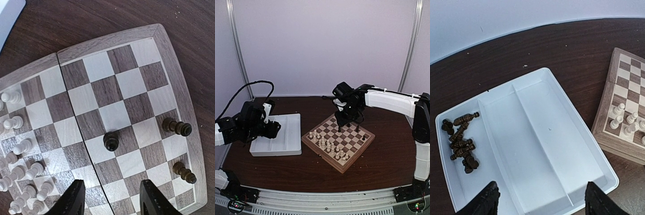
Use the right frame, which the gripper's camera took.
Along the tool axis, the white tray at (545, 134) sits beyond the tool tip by seven inches.
